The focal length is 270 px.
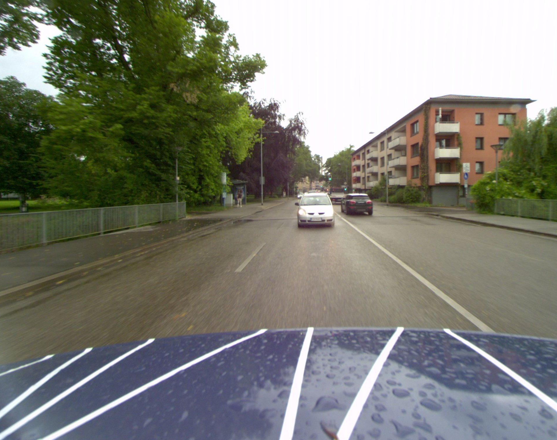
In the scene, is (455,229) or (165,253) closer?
(165,253)

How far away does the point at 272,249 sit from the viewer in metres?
8.13

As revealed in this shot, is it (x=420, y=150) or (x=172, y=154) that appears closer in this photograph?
(x=172, y=154)

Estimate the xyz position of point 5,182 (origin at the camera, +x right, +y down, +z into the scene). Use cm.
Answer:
(-2322, -343, 2593)

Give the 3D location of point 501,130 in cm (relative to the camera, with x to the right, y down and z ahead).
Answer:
(2503, -990, 2603)

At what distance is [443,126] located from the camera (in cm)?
2581

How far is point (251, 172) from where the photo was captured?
38.3 metres

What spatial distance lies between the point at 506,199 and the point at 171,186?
800 inches

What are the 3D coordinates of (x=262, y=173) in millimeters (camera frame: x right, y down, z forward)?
(-2143, -6966, 39130)

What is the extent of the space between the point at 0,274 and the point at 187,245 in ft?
13.7

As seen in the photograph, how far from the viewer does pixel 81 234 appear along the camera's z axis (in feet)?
32.8

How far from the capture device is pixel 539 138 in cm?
1405

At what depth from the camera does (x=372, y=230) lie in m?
11.1

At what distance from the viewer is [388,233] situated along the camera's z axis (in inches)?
401

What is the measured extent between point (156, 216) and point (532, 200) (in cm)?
2073

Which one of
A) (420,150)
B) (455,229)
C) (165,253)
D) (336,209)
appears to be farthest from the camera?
(420,150)

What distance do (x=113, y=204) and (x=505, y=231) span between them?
64.5 ft

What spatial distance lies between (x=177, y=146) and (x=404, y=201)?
26196mm

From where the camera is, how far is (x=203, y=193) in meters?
24.1

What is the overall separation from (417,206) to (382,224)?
17995 millimetres

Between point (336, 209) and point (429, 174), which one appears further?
point (429, 174)

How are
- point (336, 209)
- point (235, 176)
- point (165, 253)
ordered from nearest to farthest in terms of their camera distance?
point (165, 253)
point (336, 209)
point (235, 176)

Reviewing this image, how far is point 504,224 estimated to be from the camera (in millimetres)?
11439
